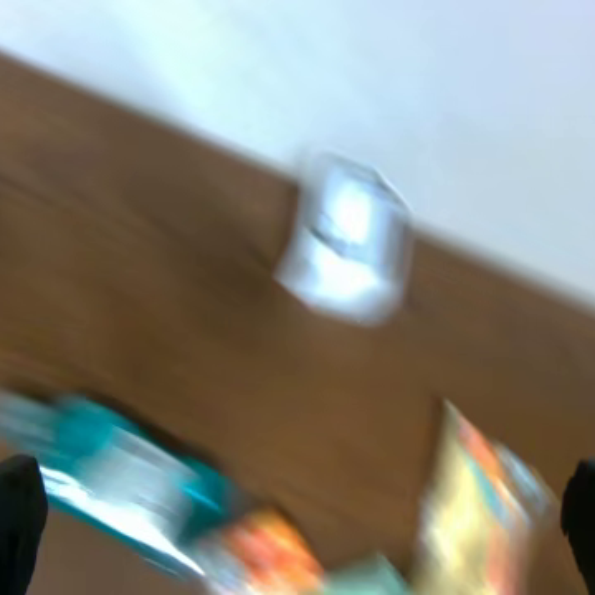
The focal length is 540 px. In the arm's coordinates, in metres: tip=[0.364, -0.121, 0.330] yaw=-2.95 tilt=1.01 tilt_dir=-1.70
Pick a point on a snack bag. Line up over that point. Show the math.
Snack bag: at (486, 503)
Where the gripper would land: (74, 548)
Gap right in the picture ≈ 0.328 m
Gap up in the picture ≈ 0.042 m
Picture right, in the arm's axes = (cos(yaw), sin(yaw)) = (cos(-2.95), sin(-2.95)) = (-0.982, -0.190)
Picture up, in the arm's axes = (-sin(yaw), cos(yaw)) = (0.190, -0.982)
Move = gap right × picture right + gap up × picture up = 0.328 × (-0.982, -0.190) + 0.042 × (0.190, -0.982) = (-0.314, -0.104) m
Goal = tip + move = (0.364, -0.121) + (-0.314, -0.104) = (0.050, -0.225) m
Length of the move = √((-0.314)² + (-0.104)²) = 0.331 m
Lined up before the move (within 0.02 m)? 0.331 ≥ 0.02, so no
